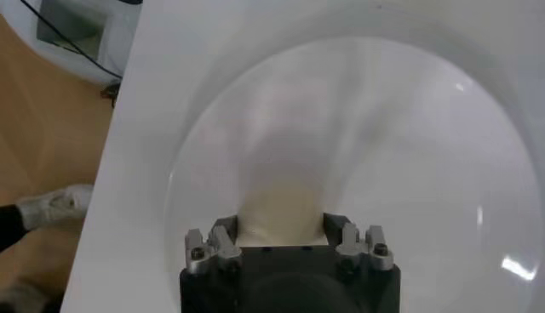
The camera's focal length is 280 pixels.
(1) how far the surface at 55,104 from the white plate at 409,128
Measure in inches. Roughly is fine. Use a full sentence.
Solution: The surface at 55,104 and the white plate at 409,128 sit about 44in from each other.
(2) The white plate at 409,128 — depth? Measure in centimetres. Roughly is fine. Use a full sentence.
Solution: The depth of the white plate at 409,128 is 24cm.
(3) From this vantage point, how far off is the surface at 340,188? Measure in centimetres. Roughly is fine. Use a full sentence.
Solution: Looking through the camera, the surface at 340,188 is about 24cm away.
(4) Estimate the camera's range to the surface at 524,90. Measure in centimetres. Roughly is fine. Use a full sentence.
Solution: The surface at 524,90 is at a depth of 26cm.
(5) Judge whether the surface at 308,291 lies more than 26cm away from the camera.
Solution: nope
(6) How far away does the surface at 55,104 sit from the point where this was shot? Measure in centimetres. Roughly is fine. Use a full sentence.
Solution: The depth of the surface at 55,104 is 94cm.
